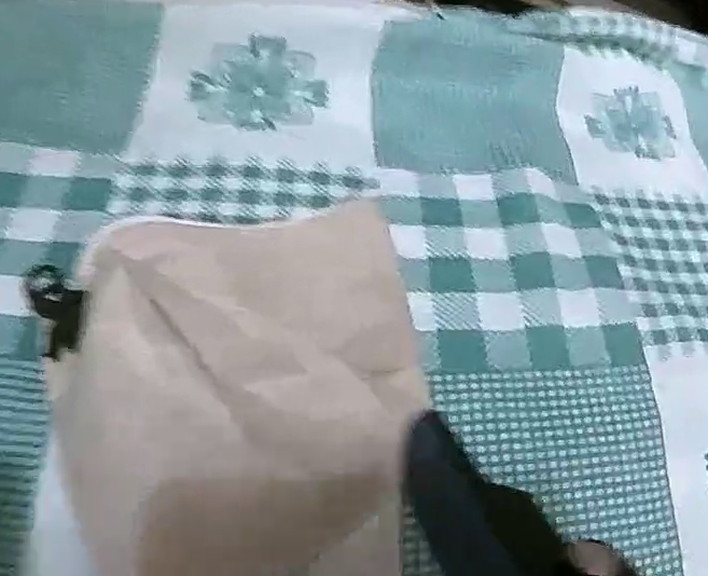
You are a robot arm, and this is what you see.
### Please identify which of pixel (106, 189) and pixel (333, 325) is nearest the camera.
pixel (333, 325)

### Is pixel (440, 103) nearer the camera than pixel (373, 502), or is it the reverse?
pixel (373, 502)

### depth of pixel (668, 285) relative to pixel (144, 417), how much more
[millimetres]
about 85 mm

